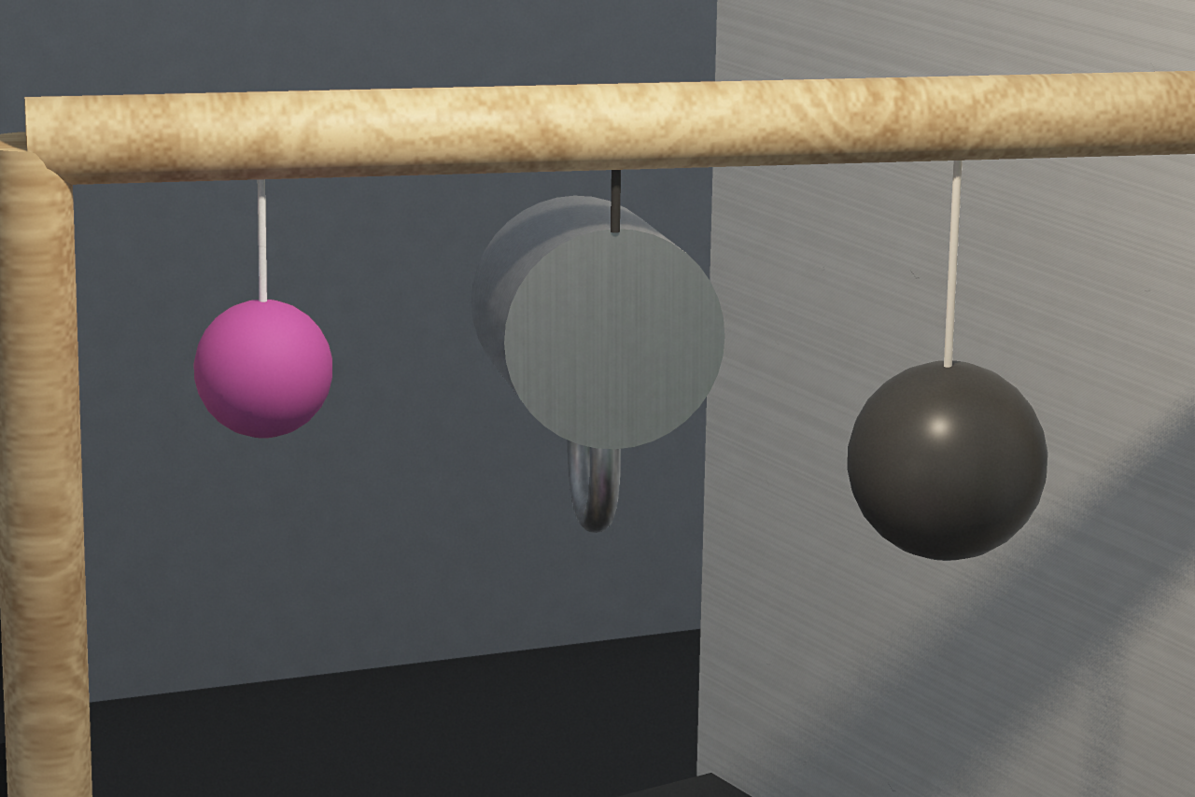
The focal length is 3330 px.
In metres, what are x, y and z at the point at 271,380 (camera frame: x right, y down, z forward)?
(-0.099, -0.006, 1.009)

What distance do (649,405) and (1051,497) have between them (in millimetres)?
351

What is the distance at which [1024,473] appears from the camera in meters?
1.059

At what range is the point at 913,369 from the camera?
42.39 inches

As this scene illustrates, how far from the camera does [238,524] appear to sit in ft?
12.583

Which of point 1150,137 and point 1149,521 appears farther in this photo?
point 1149,521

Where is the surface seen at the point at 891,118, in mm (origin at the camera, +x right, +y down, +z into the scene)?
(91, -87, 1030)

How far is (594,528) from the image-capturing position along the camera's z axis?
1085 mm

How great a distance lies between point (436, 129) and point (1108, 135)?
0.213m

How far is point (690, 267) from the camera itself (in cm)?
104.4

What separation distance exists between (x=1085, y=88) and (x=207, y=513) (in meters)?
2.848

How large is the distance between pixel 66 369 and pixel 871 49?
1.664ft

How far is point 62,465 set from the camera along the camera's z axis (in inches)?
40.00

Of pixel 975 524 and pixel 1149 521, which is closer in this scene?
pixel 975 524

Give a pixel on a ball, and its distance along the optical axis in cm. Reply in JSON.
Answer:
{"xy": [947, 460], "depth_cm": 105.0}

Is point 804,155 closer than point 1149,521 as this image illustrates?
Yes

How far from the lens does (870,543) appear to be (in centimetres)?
146.5

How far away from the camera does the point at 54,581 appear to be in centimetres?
102.5
